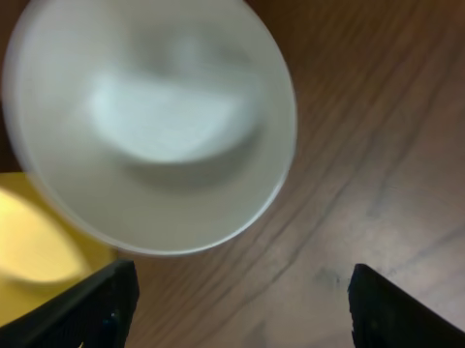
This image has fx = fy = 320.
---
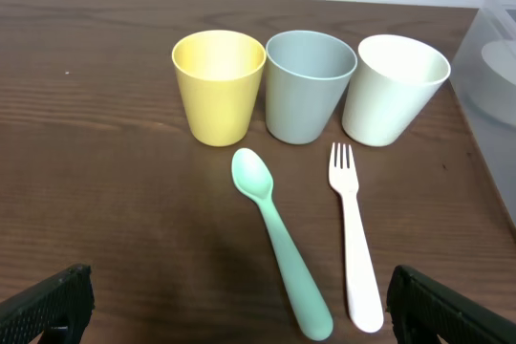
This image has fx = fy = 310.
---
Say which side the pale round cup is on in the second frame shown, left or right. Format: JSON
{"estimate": "right"}

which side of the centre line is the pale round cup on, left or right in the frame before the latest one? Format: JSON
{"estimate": "left"}

